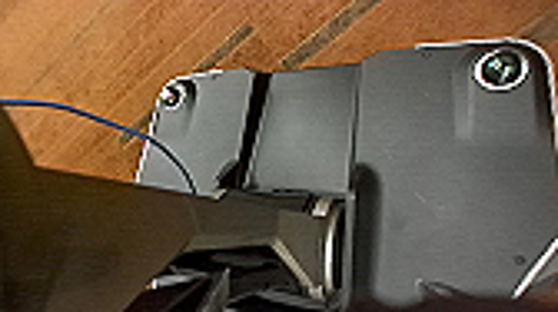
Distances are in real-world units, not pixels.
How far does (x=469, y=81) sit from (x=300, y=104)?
0.825 ft

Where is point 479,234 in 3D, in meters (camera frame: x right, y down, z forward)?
(0.240, 0.094, 0.357)

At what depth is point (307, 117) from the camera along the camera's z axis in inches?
20.16

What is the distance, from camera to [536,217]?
340 mm

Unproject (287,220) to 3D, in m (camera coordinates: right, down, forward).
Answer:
(0.008, 0.061, 0.282)

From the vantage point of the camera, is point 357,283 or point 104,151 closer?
point 357,283

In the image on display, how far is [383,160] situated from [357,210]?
77mm

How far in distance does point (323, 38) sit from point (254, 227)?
660 millimetres

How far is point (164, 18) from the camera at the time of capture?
1.022 m

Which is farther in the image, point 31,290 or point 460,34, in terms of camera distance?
point 460,34

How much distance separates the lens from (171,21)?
100.6cm

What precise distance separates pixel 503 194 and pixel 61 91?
1.398 metres

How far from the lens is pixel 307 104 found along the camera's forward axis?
0.522 metres

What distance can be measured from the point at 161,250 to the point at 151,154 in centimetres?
47.4

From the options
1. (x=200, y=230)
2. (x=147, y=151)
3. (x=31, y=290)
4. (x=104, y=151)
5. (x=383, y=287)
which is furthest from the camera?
(x=104, y=151)

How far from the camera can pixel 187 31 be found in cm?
96.9

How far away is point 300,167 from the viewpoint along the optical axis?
48.4 centimetres

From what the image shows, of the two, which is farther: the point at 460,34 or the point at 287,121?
the point at 460,34

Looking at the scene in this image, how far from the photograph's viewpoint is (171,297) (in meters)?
0.117

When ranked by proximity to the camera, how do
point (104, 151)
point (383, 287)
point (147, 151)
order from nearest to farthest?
1. point (383, 287)
2. point (147, 151)
3. point (104, 151)

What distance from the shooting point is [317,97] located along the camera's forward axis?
518 mm

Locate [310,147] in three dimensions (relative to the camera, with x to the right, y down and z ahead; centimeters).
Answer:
(5.2, -1.3, 48.8)

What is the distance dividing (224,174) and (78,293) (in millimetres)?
388
